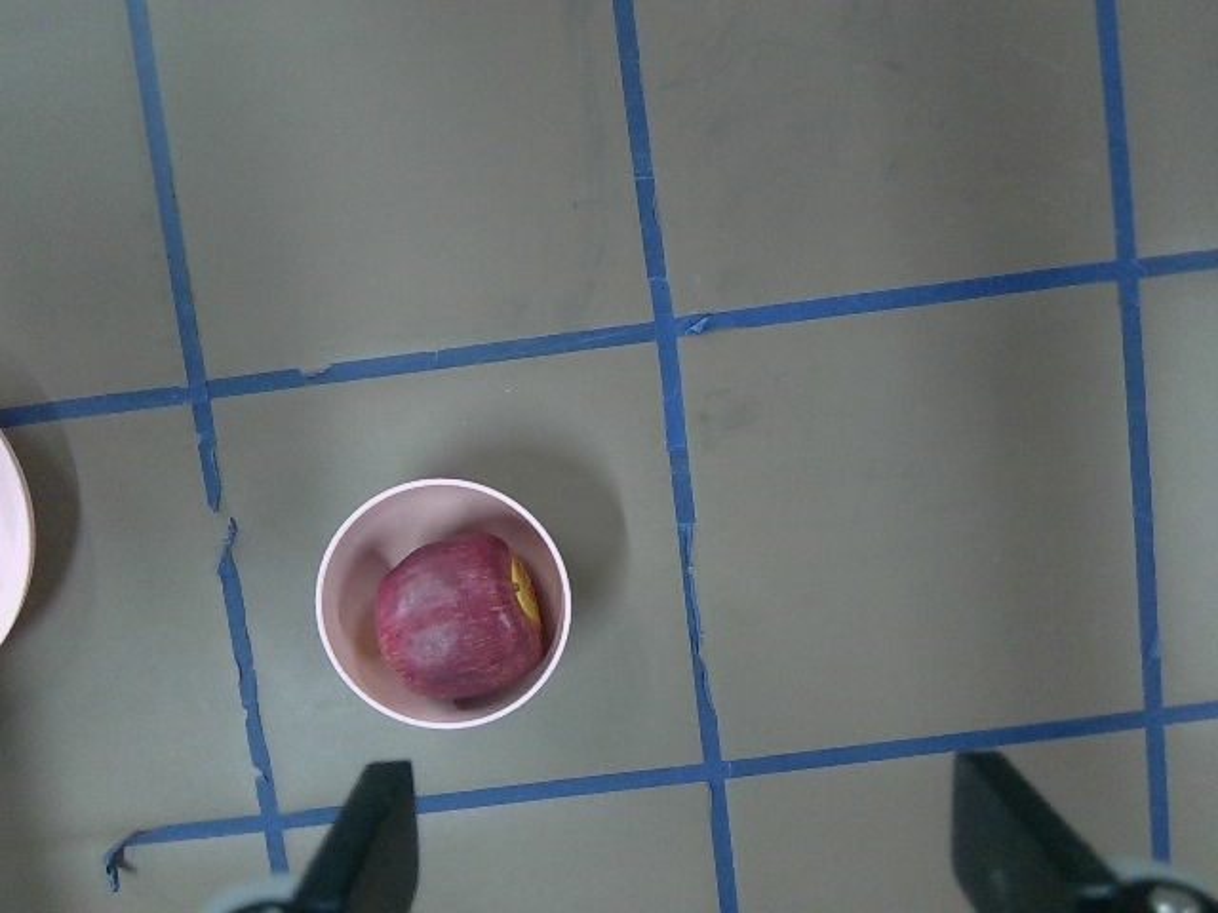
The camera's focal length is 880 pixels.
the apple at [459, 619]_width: 7.5 cm
